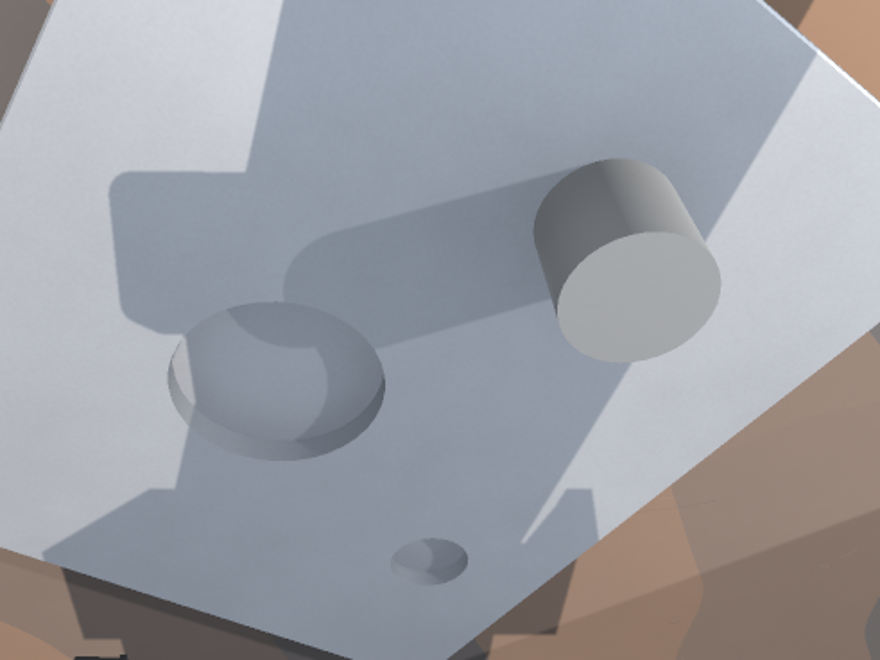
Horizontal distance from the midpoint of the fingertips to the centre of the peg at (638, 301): 4 cm
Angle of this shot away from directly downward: 39°
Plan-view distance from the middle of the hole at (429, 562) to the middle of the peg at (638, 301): 10 cm
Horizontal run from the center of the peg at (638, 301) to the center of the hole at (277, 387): 7 cm
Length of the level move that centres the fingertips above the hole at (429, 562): 8 cm
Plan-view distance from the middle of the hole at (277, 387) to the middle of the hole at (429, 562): 7 cm
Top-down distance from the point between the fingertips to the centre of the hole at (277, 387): 3 cm
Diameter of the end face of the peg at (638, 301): 3 cm
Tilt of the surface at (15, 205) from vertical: 90°
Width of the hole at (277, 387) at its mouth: 5 cm
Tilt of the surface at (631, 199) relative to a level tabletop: 90°
